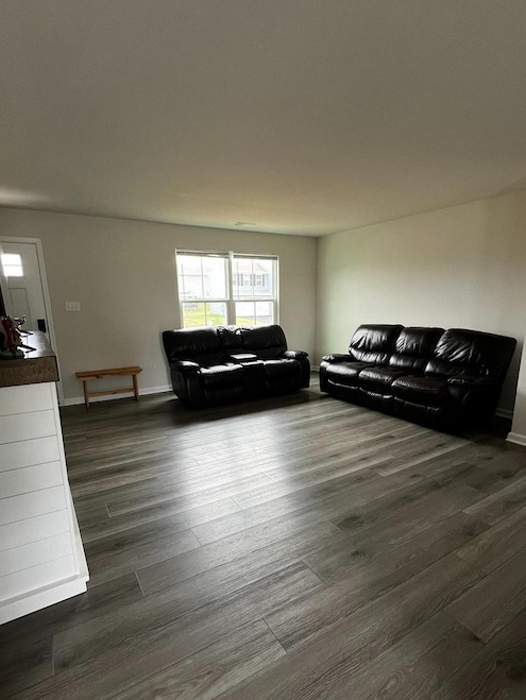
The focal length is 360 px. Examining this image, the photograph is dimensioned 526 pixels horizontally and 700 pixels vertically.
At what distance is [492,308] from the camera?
13.8 feet

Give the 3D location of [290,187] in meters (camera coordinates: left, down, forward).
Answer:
(-0.27, -1.56, 3.69)

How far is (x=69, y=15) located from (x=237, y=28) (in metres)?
0.64

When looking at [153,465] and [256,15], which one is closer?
[256,15]

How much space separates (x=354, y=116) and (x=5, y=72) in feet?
5.95

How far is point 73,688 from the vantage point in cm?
122

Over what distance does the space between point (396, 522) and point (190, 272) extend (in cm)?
466

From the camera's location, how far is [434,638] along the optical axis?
1381 mm

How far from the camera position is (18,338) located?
63.2 inches

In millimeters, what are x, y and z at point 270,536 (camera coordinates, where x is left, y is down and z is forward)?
(-45, 1114, 2045)

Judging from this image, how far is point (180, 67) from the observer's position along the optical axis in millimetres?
1832

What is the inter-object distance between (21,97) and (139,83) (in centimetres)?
68

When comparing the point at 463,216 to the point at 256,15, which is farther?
the point at 463,216

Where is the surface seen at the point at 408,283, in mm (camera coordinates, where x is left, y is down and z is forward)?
(-2052, -907, 5180)

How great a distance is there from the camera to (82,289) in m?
4.91

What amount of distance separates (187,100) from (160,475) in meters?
2.52

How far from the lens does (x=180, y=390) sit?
191 inches

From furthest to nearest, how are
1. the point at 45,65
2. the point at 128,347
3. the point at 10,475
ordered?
the point at 128,347, the point at 45,65, the point at 10,475

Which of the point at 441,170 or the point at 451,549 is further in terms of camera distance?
the point at 441,170

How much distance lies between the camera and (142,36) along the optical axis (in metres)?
1.63

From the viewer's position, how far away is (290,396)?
5179mm

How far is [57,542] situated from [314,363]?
19.2ft

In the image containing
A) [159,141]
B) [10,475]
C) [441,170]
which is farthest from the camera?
[441,170]
